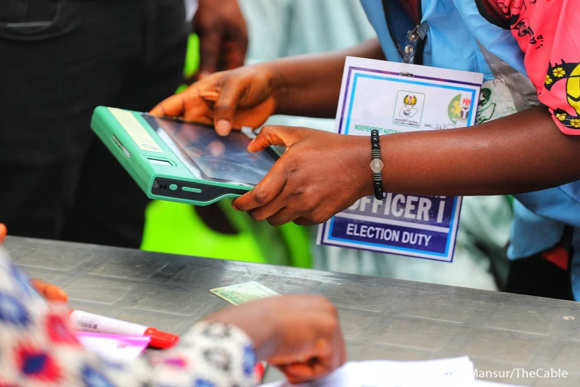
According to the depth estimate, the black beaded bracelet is 927 mm from the camera.
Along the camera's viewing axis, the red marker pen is 810 mm out.
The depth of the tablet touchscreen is 982 mm.
